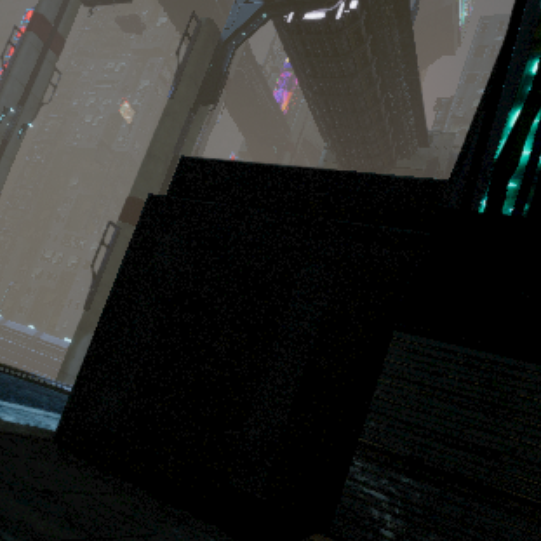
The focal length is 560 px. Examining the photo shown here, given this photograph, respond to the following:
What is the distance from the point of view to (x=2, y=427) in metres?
2.87

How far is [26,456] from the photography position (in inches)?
97.2

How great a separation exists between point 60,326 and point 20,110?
5190 cm

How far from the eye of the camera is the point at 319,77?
26.5 metres

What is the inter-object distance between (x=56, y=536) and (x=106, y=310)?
5.92 feet

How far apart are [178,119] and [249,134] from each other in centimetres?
3969

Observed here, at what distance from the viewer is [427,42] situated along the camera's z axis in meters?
78.7

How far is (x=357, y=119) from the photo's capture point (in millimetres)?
28722

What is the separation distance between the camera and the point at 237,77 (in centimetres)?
5200

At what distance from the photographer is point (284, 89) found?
7278cm

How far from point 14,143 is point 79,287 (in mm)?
50431

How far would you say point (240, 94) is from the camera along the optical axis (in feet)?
179

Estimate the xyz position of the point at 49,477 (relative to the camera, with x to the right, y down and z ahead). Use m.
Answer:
(-0.97, 0.91, 2.24)

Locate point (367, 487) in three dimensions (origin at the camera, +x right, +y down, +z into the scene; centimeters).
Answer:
(28, 67, 174)

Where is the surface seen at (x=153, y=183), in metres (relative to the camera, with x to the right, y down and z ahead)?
(-4.66, -3.35, 21.58)

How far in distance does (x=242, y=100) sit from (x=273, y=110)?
3359 mm

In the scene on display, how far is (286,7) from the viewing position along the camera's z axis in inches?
908
